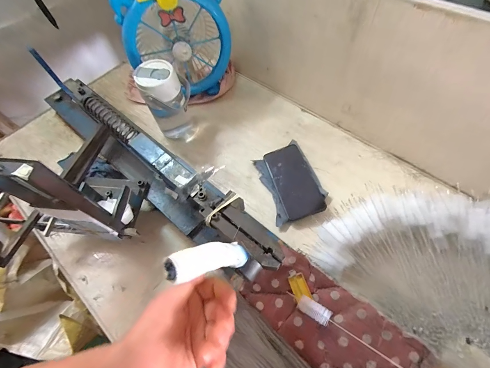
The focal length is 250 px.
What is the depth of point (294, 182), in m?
0.501
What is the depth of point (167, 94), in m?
0.498
